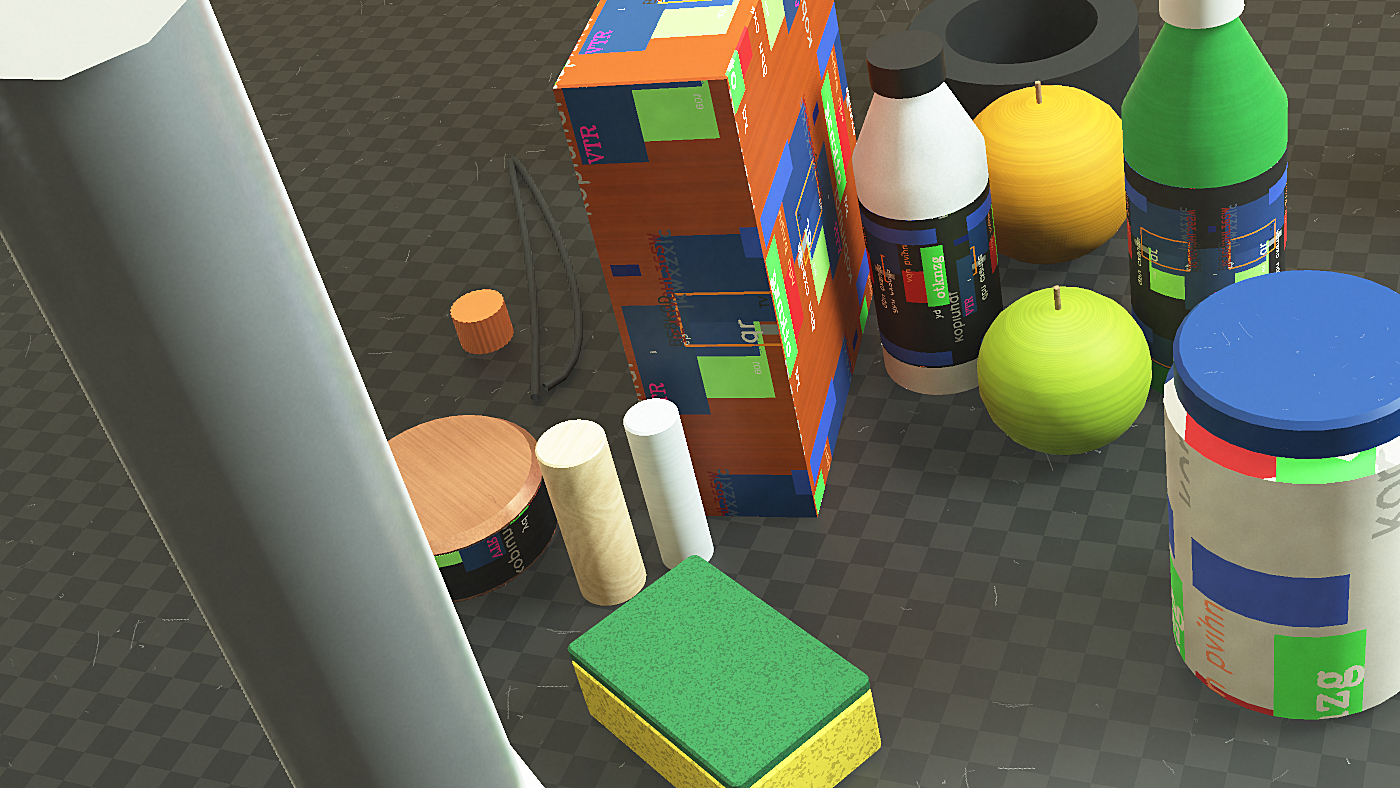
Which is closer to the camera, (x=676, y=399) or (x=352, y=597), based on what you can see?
(x=352, y=597)

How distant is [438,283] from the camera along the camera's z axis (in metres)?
0.920

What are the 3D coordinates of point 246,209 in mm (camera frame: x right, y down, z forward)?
(-79, -32, 315)

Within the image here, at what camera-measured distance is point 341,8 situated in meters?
1.198

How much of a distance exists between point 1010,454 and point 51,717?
0.402 meters

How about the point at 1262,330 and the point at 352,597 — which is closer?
the point at 352,597

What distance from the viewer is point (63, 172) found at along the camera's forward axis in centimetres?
29.3

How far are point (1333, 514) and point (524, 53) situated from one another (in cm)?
67.2

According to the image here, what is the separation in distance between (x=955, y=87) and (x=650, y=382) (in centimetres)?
27.4

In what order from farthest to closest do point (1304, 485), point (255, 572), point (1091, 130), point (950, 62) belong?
point (950, 62), point (1091, 130), point (1304, 485), point (255, 572)

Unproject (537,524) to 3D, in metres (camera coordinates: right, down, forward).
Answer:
(-0.066, 0.053, 0.736)

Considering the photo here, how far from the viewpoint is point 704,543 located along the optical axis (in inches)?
28.32

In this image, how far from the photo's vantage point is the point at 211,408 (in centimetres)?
32.6

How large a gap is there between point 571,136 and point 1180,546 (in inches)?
9.86

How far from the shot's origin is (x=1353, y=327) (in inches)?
21.99

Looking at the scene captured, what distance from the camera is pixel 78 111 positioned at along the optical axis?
0.288 metres

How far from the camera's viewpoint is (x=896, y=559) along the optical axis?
707 mm
